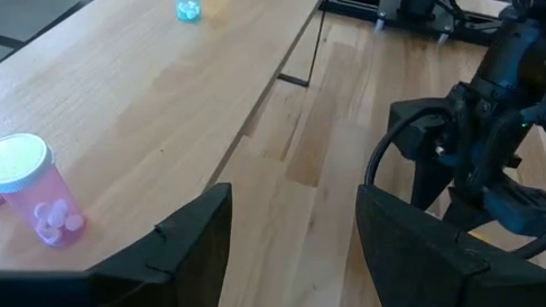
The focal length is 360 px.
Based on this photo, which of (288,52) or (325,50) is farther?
(325,50)

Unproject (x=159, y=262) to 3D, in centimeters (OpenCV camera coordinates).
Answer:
(-1.9, 1.8, 6.1)

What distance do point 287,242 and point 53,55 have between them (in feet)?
0.873

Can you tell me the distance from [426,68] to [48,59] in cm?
51.2

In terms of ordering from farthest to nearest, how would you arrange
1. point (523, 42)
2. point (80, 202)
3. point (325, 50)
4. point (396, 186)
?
point (325, 50)
point (396, 186)
point (523, 42)
point (80, 202)

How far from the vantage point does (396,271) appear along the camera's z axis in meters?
0.085

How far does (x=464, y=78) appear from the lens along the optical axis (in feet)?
1.827

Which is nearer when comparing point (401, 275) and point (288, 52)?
point (401, 275)

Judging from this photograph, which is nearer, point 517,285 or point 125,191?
point 517,285

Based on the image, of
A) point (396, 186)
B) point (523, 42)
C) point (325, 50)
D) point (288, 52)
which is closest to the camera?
point (523, 42)

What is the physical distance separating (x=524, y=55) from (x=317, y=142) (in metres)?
0.249

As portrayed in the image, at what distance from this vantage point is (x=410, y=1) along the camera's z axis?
0.611 m

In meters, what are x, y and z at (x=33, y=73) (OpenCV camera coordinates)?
(-0.182, -0.061, 0.268)

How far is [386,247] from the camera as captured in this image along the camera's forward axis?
0.290 ft

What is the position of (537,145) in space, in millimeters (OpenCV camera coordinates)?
(347, -11, 476)

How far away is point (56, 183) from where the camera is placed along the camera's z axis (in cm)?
16.2

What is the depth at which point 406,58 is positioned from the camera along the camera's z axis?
1.910ft

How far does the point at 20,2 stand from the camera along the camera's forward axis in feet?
6.950

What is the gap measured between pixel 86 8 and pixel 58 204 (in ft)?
0.781

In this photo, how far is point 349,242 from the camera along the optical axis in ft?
1.211

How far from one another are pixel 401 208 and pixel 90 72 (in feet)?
0.876

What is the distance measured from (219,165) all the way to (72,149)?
0.094m

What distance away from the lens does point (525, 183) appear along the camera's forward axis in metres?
0.434
